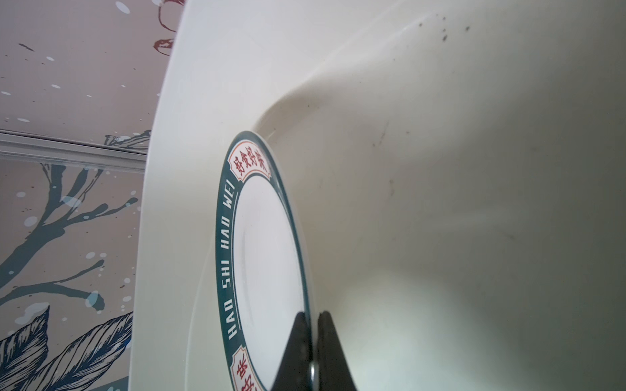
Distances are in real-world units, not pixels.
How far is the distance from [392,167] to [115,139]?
595 mm

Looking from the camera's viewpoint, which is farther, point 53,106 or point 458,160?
point 53,106

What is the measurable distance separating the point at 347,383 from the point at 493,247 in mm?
68

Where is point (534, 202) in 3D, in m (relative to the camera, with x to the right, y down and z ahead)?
(0.073, 0.002, 0.075)

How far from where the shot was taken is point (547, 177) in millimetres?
72

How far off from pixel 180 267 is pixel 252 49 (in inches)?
7.95

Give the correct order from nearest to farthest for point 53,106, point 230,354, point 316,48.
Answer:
point 316,48 → point 230,354 → point 53,106

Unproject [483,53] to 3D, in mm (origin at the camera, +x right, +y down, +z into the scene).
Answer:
(64, -50, 84)

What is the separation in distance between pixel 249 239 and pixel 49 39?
315mm

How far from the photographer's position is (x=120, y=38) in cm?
25.1

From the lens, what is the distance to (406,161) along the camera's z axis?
0.11 m

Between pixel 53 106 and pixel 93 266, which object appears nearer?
pixel 53 106

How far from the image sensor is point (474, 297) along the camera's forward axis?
0.09 meters

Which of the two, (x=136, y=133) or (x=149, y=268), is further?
(x=136, y=133)

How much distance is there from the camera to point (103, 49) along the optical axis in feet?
0.87

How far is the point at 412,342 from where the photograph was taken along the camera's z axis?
4.08 inches

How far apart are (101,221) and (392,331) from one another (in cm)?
65.7

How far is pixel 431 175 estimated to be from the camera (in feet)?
0.33

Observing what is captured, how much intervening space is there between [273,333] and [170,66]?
180 mm

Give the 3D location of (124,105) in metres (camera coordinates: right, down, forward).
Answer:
(-0.310, -0.139, 0.371)

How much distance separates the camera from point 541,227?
7.3cm

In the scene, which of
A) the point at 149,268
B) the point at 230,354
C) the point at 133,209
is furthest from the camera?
the point at 133,209

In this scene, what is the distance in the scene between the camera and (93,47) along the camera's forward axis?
0.859ft
